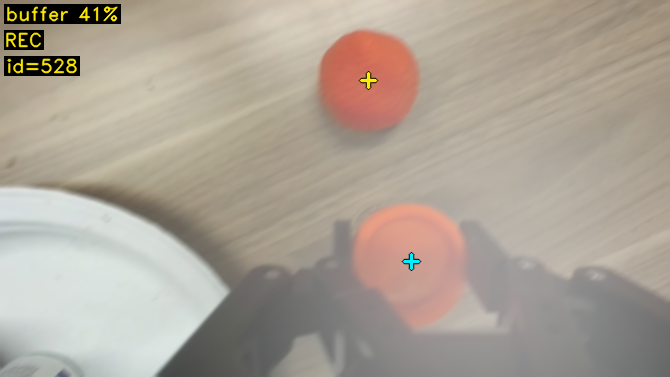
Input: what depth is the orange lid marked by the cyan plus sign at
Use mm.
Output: 156 millimeters.
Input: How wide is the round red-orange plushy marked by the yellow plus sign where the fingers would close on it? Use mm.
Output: 43 millimeters.
